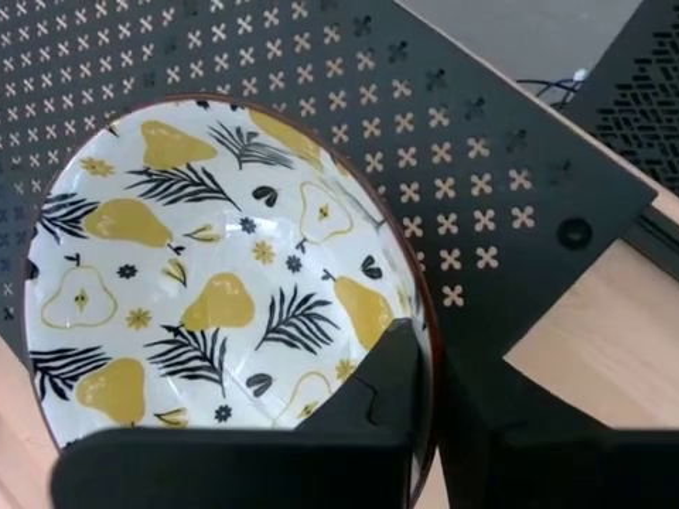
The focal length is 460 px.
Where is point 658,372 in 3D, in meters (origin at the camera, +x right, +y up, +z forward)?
(0.163, -0.060, 0.221)

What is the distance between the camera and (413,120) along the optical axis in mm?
137

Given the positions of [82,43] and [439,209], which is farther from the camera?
[82,43]

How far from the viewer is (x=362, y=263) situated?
4.83 inches

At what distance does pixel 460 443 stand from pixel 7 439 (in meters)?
0.493

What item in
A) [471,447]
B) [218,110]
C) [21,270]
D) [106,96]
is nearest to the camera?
[471,447]

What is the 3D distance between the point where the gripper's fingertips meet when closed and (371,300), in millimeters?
19

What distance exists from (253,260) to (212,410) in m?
0.048

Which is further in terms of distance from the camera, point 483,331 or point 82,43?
point 82,43

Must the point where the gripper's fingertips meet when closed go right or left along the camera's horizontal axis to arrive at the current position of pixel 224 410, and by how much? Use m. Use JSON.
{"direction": "left", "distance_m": 0.053}

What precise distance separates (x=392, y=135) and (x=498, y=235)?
4.4cm

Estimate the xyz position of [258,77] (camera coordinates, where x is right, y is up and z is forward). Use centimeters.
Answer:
(-2.7, 6.0, 15.7)

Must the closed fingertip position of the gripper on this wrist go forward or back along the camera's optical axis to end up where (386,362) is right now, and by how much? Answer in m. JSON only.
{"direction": "back", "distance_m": 0.030}

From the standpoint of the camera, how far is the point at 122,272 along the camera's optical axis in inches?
5.87

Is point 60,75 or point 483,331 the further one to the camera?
point 60,75

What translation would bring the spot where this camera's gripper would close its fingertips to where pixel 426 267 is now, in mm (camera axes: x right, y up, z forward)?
(8, 15, 29)

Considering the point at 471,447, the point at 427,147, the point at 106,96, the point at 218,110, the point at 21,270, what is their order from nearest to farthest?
the point at 471,447
the point at 218,110
the point at 427,147
the point at 106,96
the point at 21,270

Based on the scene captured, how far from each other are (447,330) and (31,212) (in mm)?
184

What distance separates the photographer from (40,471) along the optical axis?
409 millimetres

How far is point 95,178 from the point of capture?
13.9cm

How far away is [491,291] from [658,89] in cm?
46.7

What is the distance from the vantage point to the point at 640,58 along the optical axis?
0.458m

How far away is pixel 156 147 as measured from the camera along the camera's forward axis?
132 mm

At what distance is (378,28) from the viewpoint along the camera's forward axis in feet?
0.465

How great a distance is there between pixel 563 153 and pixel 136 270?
0.133 m

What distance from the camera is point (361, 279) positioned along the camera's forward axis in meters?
0.124

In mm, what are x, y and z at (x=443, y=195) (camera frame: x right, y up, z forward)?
(31, 17, 134)
